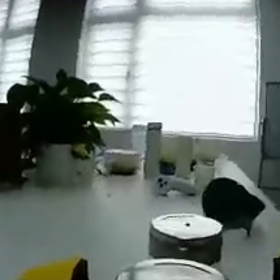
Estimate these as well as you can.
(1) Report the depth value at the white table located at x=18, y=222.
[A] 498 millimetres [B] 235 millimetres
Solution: A
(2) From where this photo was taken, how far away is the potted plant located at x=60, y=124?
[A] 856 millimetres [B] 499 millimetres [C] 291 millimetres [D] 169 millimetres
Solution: A
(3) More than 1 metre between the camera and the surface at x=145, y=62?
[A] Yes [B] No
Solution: A
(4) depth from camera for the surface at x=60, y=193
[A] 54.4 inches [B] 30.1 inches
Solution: B
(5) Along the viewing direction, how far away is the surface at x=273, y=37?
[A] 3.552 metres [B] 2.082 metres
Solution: B
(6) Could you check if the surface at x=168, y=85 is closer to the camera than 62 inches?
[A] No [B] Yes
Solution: A
